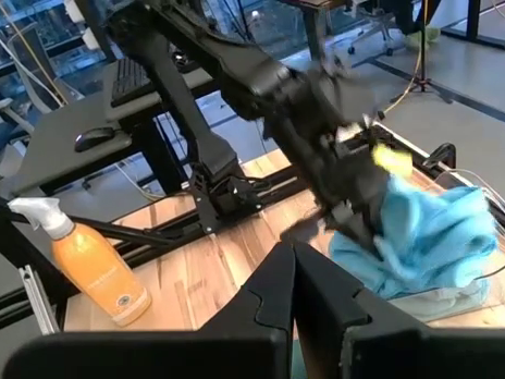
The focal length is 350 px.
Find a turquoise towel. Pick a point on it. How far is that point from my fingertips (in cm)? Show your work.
Where the fingertips would meet: at (297, 255), depth ≈ 10.9 cm
Turquoise towel: at (435, 245), depth ≈ 38.8 cm
Forward = object depth - fingertip depth = 38.8 - 10.9 = 27.9 cm
Right of the fingertips ≈ 18.1 cm
Down from the fingertips ≈ 3.6 cm
Straight-line distance = √(forward² + right² + down²) = √(27.9² + 18.1² + 3.6²) = 33.5 cm
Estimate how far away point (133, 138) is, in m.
1.037
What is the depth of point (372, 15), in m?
3.204
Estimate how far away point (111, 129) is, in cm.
107.0
